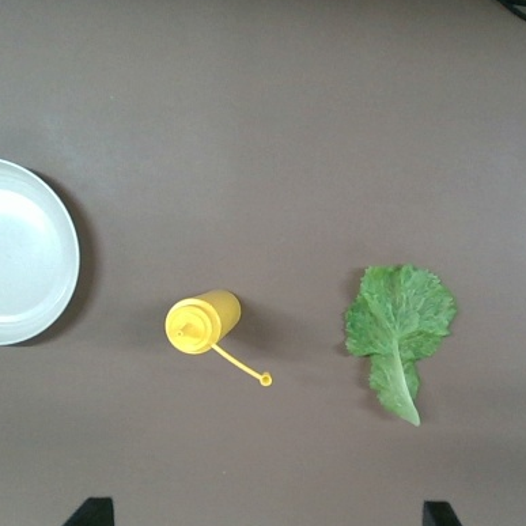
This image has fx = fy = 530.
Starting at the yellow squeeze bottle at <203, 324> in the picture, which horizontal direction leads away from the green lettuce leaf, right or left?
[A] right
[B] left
[B]
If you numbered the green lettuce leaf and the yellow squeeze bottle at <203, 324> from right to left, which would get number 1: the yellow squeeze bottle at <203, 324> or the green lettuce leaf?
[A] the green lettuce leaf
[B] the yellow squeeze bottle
[A]
